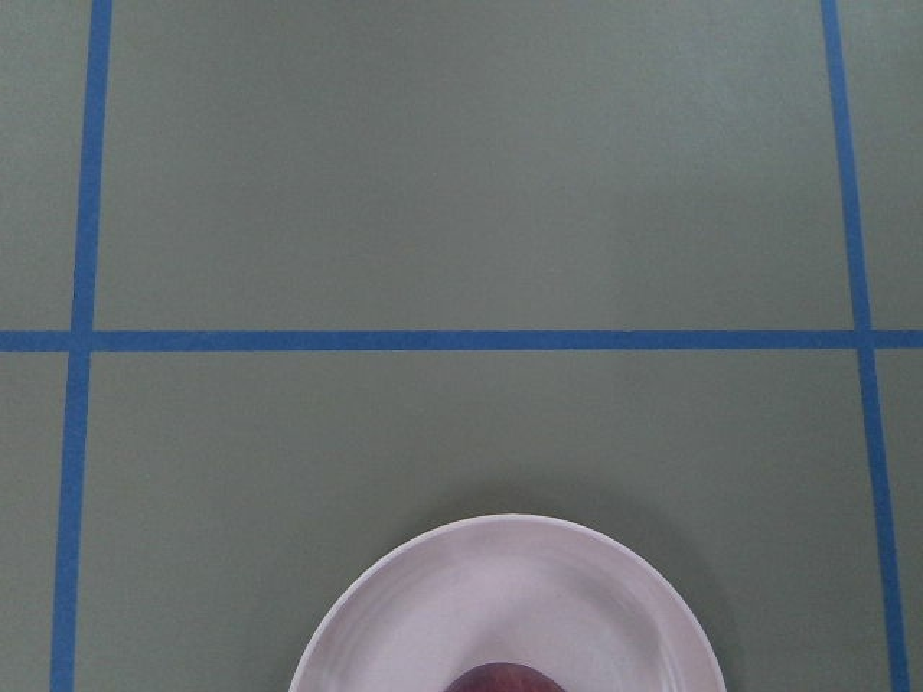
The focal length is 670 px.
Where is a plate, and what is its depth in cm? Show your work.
Location: (540, 591)
Edge pixels: (336, 603), (684, 603)
Span in the image = 684 - 336 = 348 px
Physical span ≈ 15.9 cm
Depth = focal length * physical span / span in the image = 670 * 15.9 / 348 = 30.6 cm
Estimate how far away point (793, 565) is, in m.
0.343
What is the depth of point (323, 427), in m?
0.329
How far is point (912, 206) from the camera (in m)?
0.378
